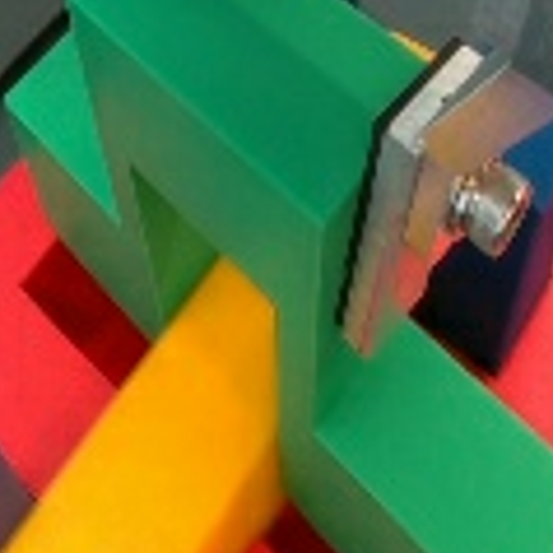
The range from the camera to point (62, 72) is 216 mm.
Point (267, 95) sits 128 mm from the camera.
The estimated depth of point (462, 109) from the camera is 109 mm.
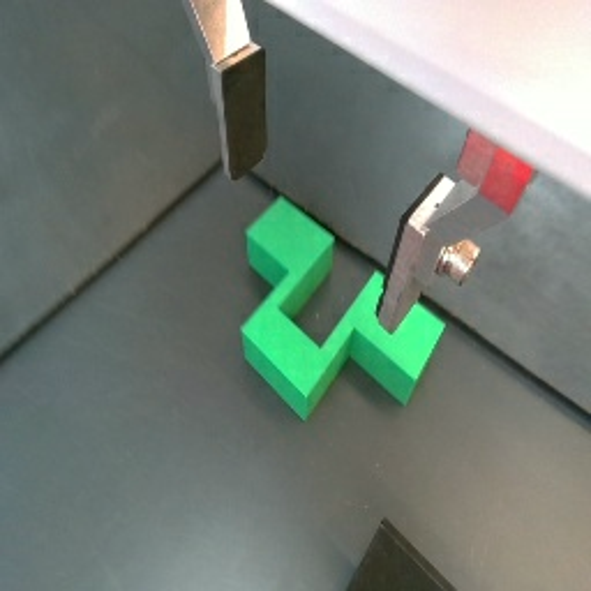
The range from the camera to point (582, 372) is 255 mm.
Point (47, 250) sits 292 mm from the camera.
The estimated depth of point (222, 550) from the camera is 220 mm.
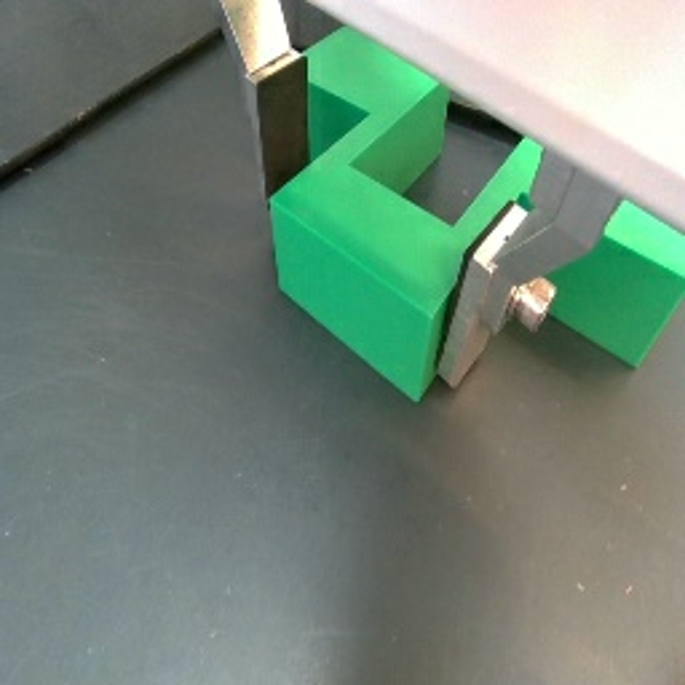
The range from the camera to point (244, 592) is 104 mm.
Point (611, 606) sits 101 mm from the camera.
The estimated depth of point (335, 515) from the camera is 114 mm.
